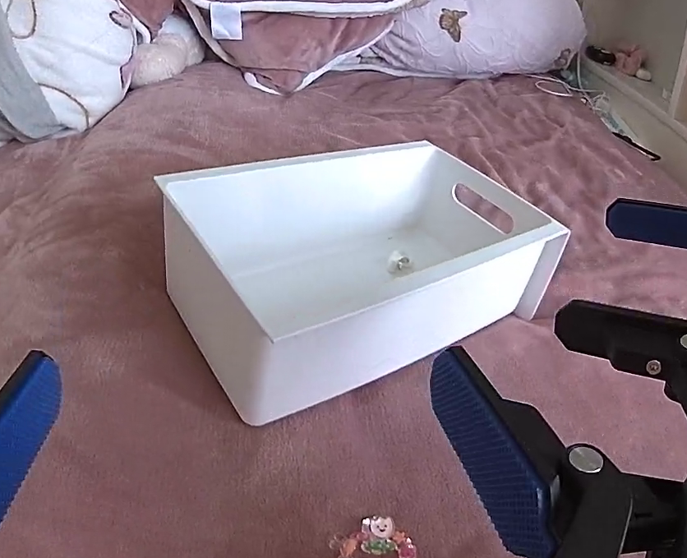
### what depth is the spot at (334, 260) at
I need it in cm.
47.8 centimeters, roughly.

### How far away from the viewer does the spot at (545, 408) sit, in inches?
It's about 14.1 inches away.

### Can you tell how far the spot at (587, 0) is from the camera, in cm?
It's about 90.4 centimeters away.

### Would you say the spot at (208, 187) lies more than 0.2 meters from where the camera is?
Yep.

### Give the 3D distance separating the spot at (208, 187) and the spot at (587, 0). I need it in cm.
Roughly 100.3 centimeters.

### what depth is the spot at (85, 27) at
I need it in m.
The camera is 0.526 meters from the spot at (85, 27).

